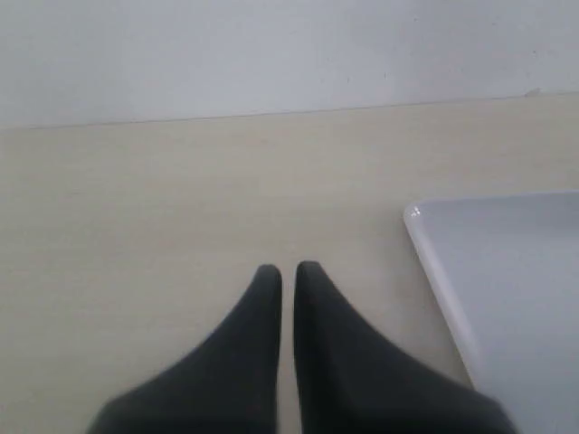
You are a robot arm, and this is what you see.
### I need to know: is pixel [273, 189] nearer the camera than pixel [80, 286] is? Answer yes or no.
no

### I need to know: is pixel [223, 27] nearer the camera than pixel [402, 335] is? Answer yes or no.
no

### I need to know: is pixel [355, 226] nearer the camera than pixel [89, 137] is? Answer yes or no.
yes

### camera to pixel [321, 24] distance pls
(Unit: cm)
58.2 cm

### How far off is pixel [273, 189] from pixel [321, 24] (cm)?
24.0 cm

